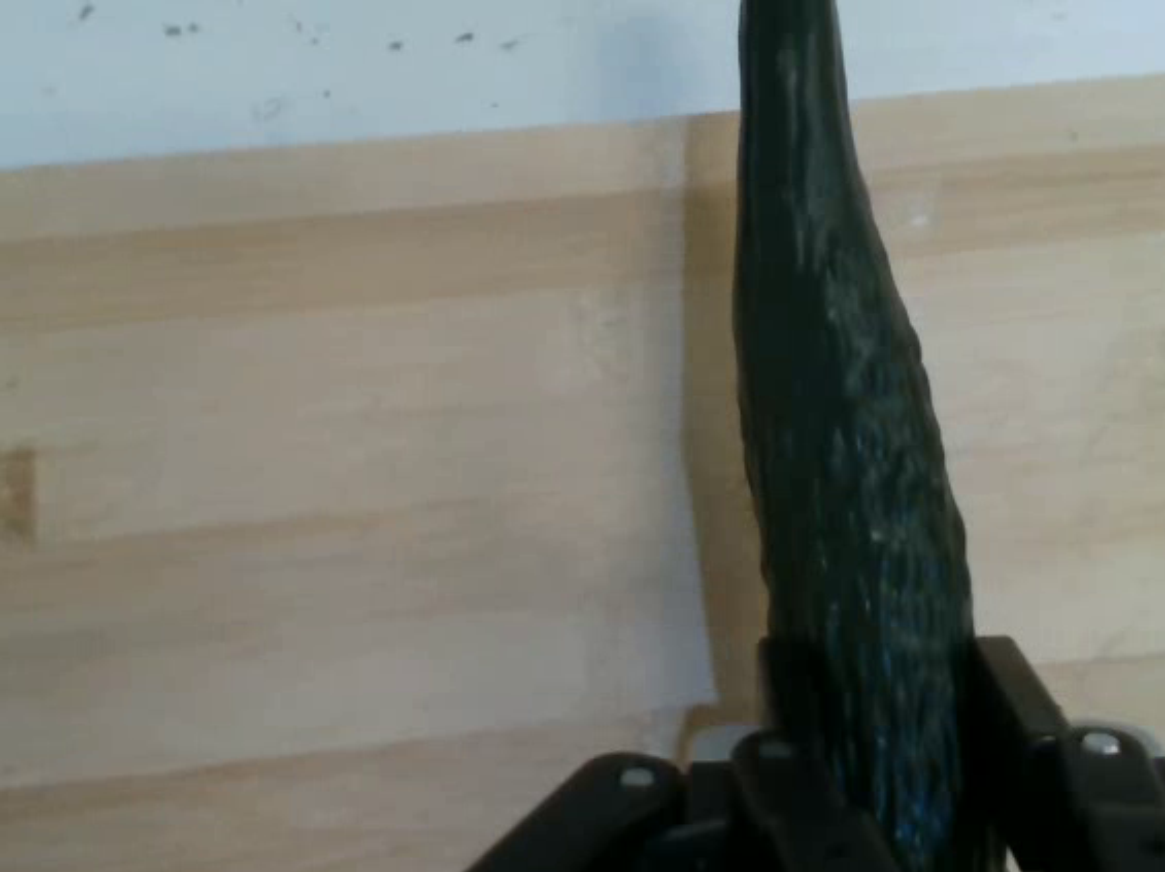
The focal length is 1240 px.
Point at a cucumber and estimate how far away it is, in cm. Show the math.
Pixel: (862, 537)
Opposite edges: (747, 467), (942, 443)
Apparent size = √((942 - 747)² + (467 - 443)²) = 196 px
Real size ≈ 2.9 cm
Distance = focal length · real size / apparent size = 1240 · 2.9 / 196 = 18.3 cm
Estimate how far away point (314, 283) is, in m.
0.280
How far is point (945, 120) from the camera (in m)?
0.303
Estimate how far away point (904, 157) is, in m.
0.299
